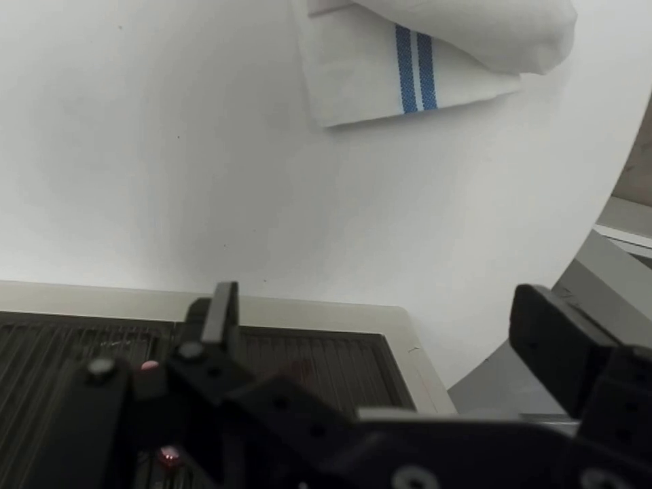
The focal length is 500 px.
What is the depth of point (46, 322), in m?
0.434
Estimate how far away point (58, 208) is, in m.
0.437
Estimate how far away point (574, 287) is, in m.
0.793
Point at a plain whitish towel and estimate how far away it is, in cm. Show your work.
Pixel: (385, 72)
Edges: (302, 63), (557, 63)
Size in the image = 557 − 302 = 255 px
Real size ≈ 17.3 cm
Distance = focal length × real size / size in the image = 500 × 17.3 / 255 = 33.9 cm
